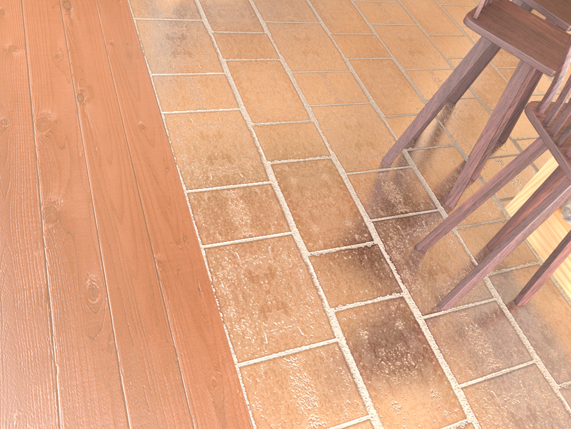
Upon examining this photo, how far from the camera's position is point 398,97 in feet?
10.0

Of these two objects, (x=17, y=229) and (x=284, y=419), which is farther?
(x=17, y=229)

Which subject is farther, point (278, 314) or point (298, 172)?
point (298, 172)

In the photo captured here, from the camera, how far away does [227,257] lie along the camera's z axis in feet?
6.69

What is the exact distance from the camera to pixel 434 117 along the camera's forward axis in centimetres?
265

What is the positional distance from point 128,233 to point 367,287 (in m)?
1.02

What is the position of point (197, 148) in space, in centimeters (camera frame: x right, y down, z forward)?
(-43, -32, 238)

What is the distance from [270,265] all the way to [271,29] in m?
1.79

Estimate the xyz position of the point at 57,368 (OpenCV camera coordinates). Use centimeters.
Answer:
(-75, 51, 162)

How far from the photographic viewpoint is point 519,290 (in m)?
2.31

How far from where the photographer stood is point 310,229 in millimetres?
2236

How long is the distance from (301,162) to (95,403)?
1.43 meters

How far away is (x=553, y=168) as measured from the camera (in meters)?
2.35

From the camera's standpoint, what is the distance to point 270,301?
196cm

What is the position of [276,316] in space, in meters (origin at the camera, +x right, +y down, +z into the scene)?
(-0.03, 0.40, 1.93)

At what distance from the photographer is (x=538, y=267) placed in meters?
2.43

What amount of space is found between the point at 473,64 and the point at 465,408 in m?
1.41

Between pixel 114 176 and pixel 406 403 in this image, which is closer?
pixel 406 403

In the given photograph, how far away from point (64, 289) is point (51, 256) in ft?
0.52

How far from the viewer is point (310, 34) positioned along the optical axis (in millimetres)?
3260

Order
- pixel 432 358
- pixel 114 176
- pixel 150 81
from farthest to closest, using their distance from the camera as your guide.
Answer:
pixel 150 81 > pixel 114 176 > pixel 432 358

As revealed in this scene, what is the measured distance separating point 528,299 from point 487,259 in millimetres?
474

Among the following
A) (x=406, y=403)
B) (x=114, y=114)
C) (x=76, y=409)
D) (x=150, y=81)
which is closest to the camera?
(x=76, y=409)
